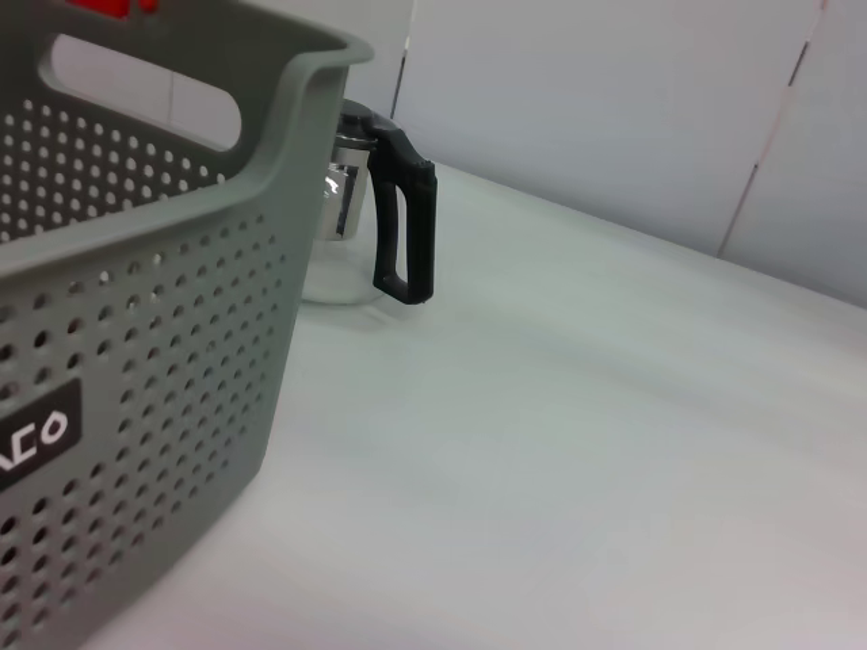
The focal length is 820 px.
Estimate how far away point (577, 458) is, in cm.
45.0
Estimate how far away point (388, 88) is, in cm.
91.7
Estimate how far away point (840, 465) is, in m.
0.515
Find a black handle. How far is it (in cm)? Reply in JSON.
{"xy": [396, 165], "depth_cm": 49.7}
